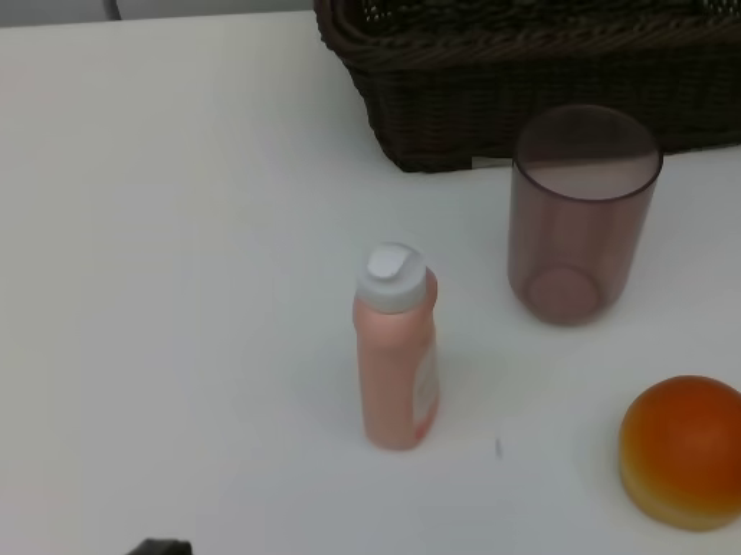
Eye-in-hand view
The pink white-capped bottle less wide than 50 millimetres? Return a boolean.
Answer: True
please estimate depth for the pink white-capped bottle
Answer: 352 millimetres.
